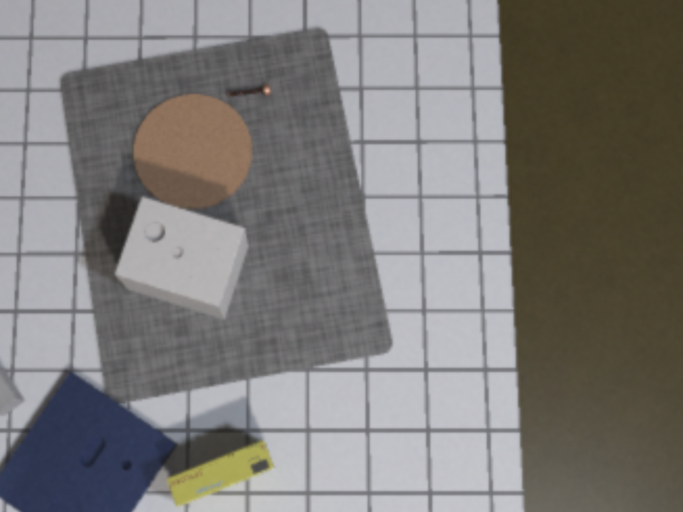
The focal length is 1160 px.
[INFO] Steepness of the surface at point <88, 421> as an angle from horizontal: 0°
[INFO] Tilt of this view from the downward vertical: 11°
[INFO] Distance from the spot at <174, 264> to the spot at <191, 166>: 5 inches
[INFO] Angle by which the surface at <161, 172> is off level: 0°
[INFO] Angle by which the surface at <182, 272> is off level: 0°
